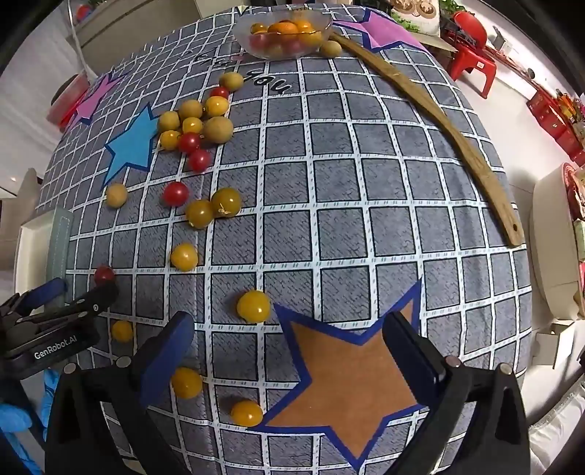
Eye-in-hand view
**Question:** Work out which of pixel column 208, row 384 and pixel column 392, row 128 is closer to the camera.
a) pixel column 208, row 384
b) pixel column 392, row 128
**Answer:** a)

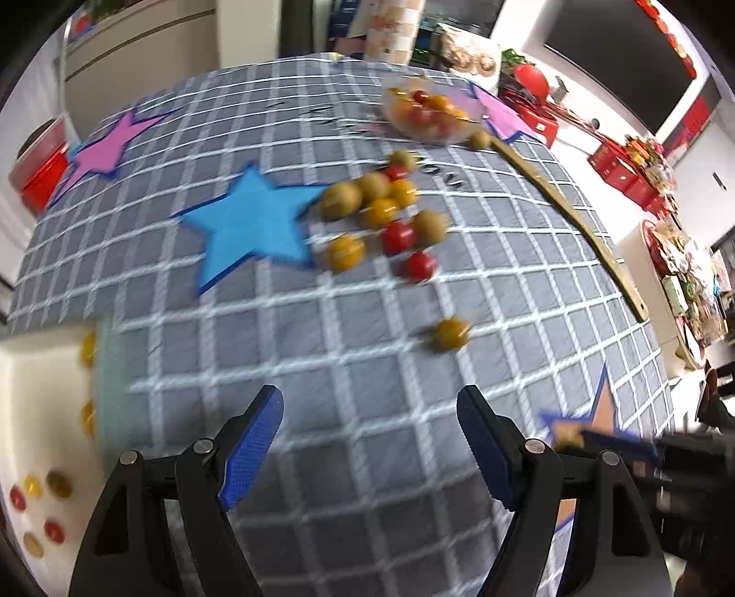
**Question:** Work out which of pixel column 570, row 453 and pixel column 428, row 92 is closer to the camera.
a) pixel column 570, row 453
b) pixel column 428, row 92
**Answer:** a)

